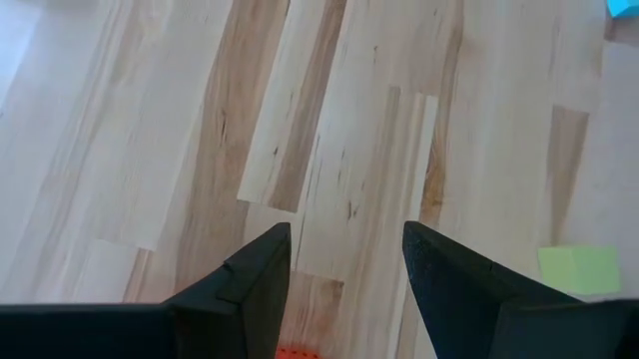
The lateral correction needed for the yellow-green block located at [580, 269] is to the right.
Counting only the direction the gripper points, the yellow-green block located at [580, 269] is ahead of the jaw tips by 80 millimetres.
